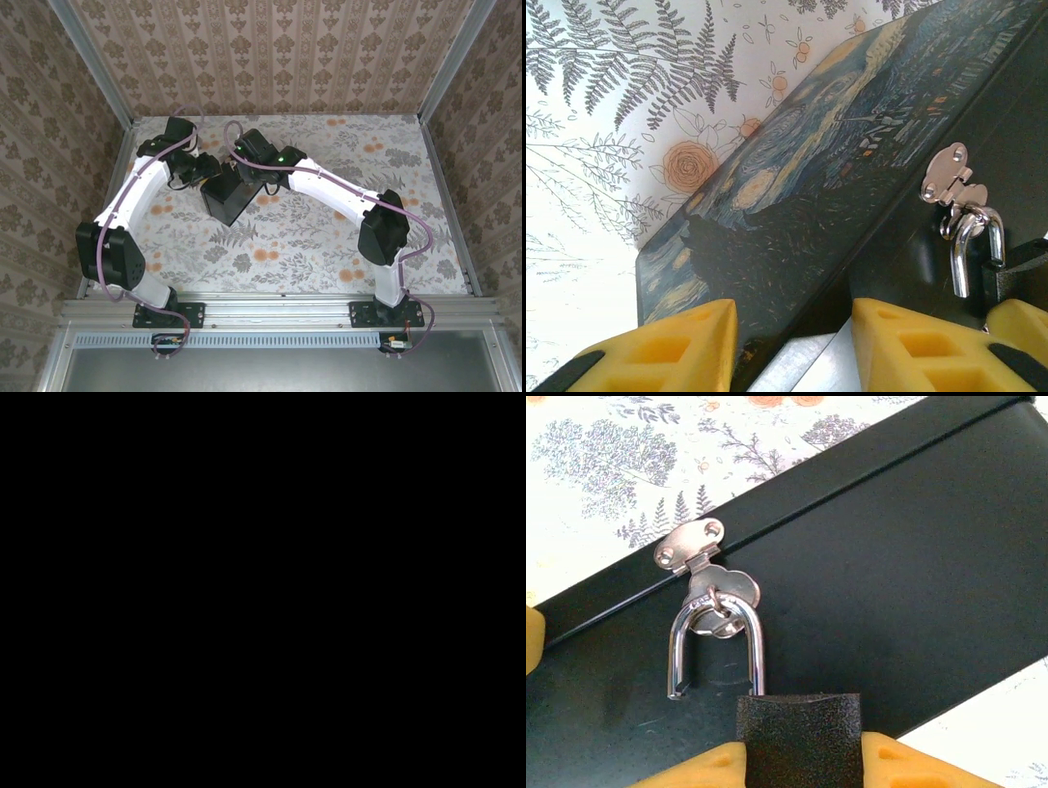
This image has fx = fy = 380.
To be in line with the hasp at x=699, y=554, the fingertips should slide 32 mm left.
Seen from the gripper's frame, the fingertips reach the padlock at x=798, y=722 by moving 1 mm left, 7 mm up and 5 mm forward.
